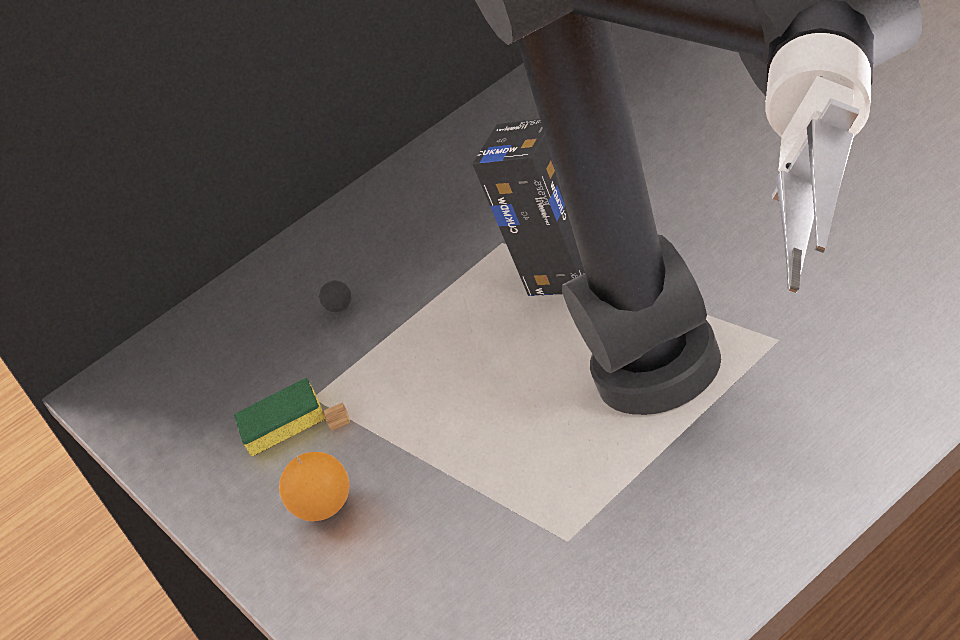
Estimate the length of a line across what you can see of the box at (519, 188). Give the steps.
Real size ≈ 19.8 cm
Endpoints: (501, 124), (551, 294)
Apparent size = √((551 − 501)² + (294 − 124)²) = 177 px
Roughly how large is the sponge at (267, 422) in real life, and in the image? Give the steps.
Real size ≈ 9.2 cm
Endpoints: (241, 436), (316, 397)
Apparent size = √((316 − 241)² + (436 − 397)²) = 85 px
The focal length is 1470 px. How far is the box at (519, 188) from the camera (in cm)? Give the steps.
Depth = focal length × real size / apparent size = 1470 × 19.8 / 177 = 164.4 cm
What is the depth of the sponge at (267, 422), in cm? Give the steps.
Depth = focal length × real size / apparent size = 1470 × 9.2 / 85 = 159.1 cm
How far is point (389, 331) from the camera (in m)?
1.707
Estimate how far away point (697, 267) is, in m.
1.592
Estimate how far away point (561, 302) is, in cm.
163.0
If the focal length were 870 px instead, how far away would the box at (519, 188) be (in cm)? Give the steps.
Depth = focal length × real size / apparent size = 870 × 19.8 / 177 = 97.3 cm
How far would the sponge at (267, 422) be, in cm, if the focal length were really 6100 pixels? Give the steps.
Depth = focal length × real size / apparent size = 6100 × 9.2 / 85 = 660.2 cm
